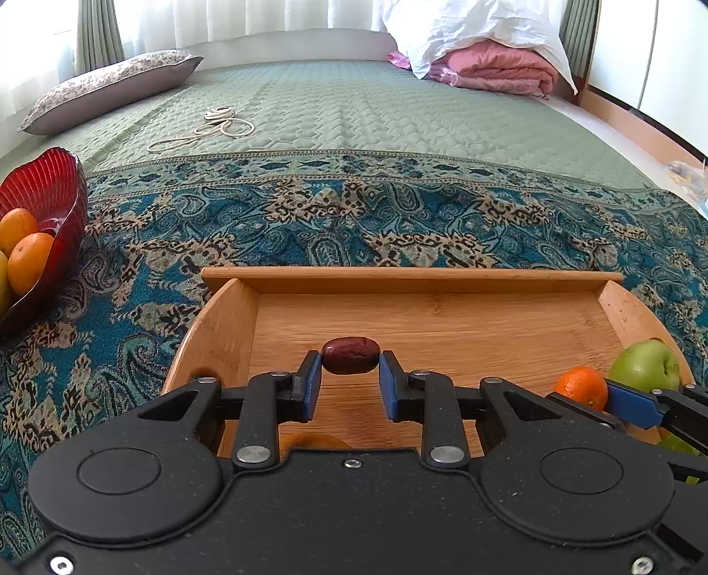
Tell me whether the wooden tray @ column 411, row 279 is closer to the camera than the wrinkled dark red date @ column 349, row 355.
No
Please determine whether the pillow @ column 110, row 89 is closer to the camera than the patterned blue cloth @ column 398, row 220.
No
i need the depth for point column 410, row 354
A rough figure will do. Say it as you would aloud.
Twenty centimetres
